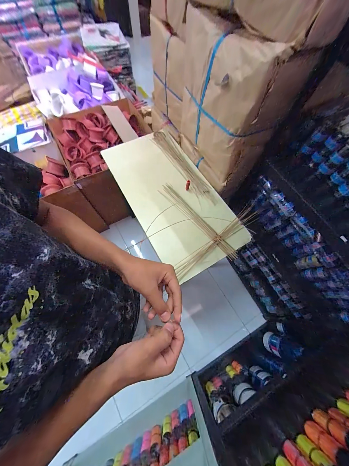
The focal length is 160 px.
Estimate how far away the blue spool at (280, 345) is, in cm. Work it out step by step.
Opposite edges: (263, 335), (300, 356)
Physical span ≈ 27.8 cm
Span in the image = √((300 - 263)² + (356 - 335)²) = 43 px
Distance = focal length × physical span / span in the image = 160 × 27.8 / 43 = 103.4 cm
